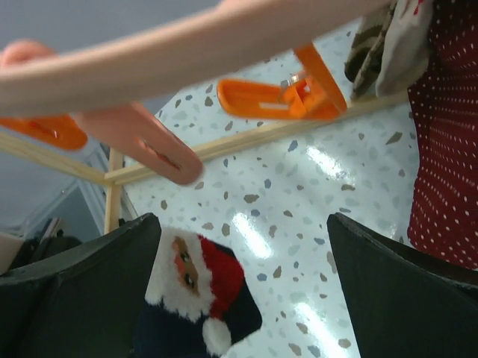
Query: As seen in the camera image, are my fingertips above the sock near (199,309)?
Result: Yes.
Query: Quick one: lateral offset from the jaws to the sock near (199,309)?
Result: 2.5 cm left, more or less.
